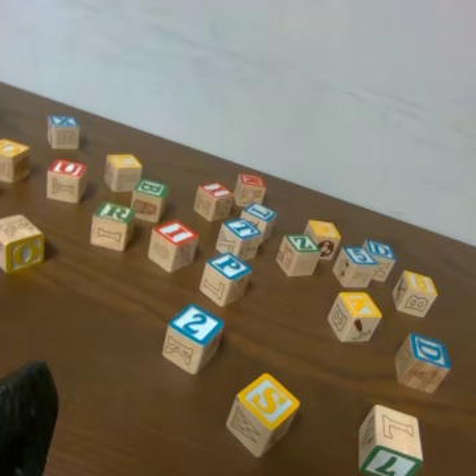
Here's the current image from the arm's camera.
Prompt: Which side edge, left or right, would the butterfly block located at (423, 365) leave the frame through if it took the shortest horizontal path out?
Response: right

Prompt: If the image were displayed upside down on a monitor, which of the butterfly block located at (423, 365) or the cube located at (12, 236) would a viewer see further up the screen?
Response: the butterfly block

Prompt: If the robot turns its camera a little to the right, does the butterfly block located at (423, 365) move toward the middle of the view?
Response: yes

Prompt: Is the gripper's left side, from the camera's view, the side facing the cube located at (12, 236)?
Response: yes

